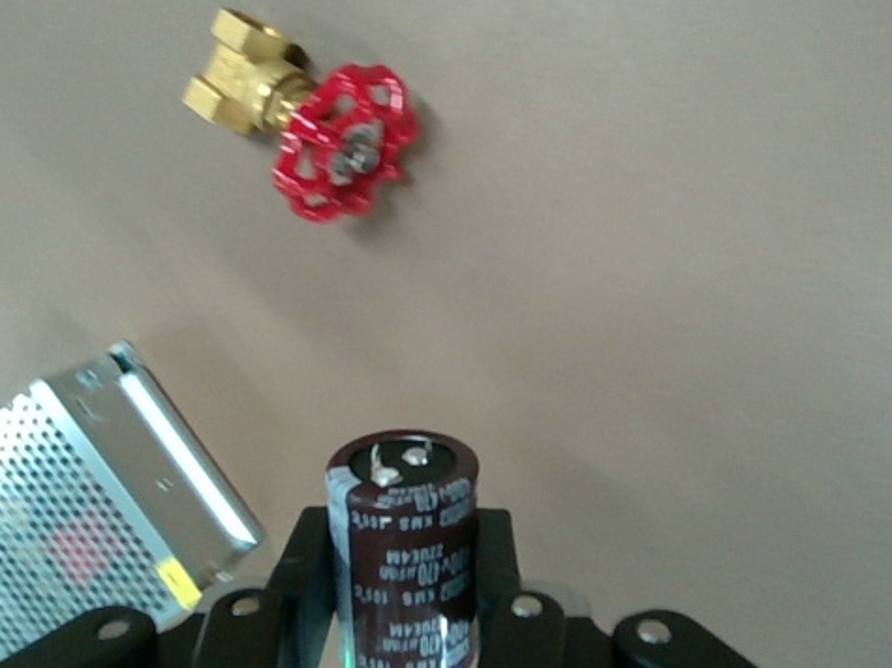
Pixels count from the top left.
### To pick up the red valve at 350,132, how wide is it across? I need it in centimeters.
Approximately 4.9 cm.

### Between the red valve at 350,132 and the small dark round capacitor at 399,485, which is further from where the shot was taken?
The red valve.

